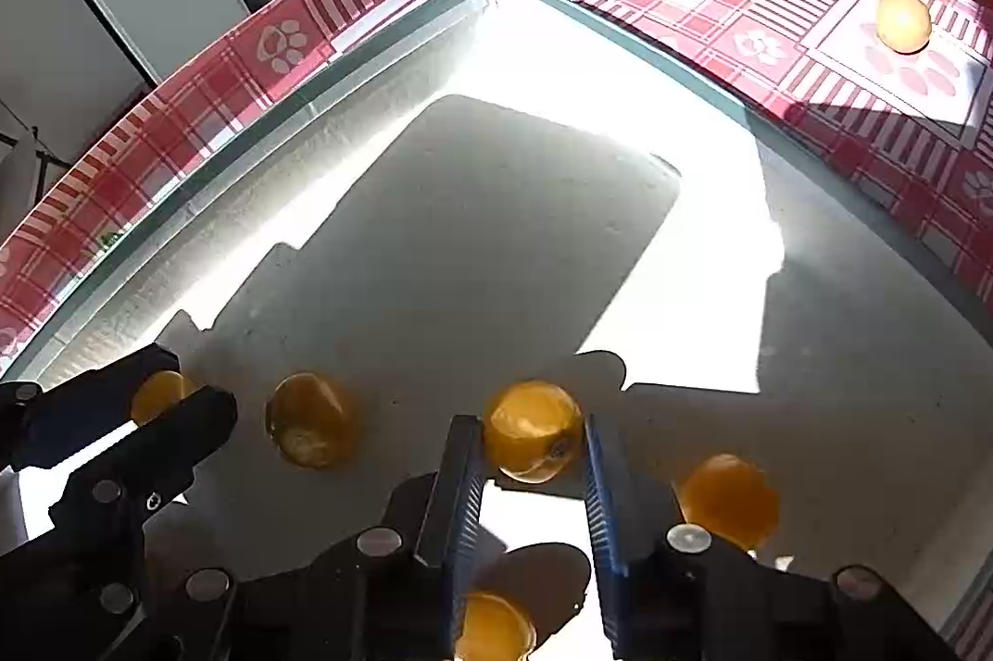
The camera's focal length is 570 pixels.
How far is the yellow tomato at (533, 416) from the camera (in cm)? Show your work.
Physical span ≈ 2.2 cm
Opposite edges: (533, 380), (533, 483)
Span in the image = 483 − 380 = 103 px
Depth = focal length × physical span ÷ span in the image = 570 × 2.2 ÷ 103 = 12.2 cm
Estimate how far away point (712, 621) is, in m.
0.061
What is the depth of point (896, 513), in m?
0.108
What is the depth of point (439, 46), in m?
0.166
